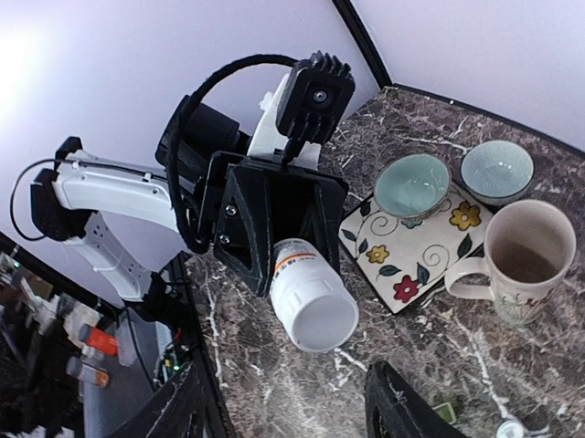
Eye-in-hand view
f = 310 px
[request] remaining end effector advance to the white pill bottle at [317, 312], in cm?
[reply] about 2.6 centimeters
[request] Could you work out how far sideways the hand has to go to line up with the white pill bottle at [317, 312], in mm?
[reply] 12 millimeters right
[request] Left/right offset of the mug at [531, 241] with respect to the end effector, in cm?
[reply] 26.5 centimeters right
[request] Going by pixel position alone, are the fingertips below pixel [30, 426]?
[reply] no
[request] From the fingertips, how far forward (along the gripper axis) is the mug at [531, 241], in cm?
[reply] about 16.7 centimeters
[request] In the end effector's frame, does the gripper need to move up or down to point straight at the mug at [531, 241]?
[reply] down
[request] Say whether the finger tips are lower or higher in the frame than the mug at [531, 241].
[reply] lower
